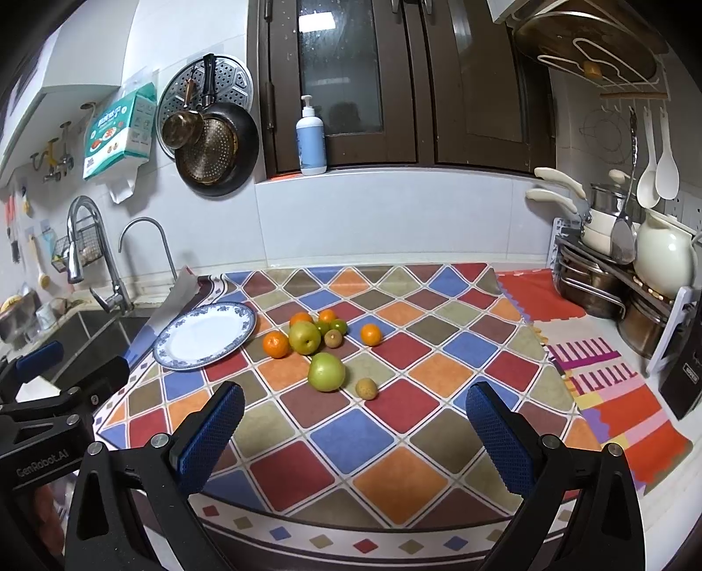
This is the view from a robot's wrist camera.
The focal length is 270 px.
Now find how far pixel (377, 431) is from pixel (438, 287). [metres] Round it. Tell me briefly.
The segment joining pixel (438, 287) and pixel (377, 431) has a length of 0.37 metres.
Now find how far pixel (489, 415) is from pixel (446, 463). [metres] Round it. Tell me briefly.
The segment joining pixel (446, 463) and pixel (489, 415) has a length of 0.19 metres.
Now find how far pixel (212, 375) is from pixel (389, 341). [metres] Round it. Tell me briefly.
The segment joining pixel (389, 341) and pixel (212, 375) has a length of 0.28 metres.
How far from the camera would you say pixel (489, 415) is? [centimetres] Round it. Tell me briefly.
From where the picture was taken, pixel (489, 415) is about 8 centimetres away.
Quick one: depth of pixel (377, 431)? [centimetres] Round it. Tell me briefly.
Measured from the camera, pixel (377, 431) is 28 centimetres away.
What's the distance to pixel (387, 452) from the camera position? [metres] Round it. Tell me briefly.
The camera is separated from pixel (387, 452) by 0.25 metres.
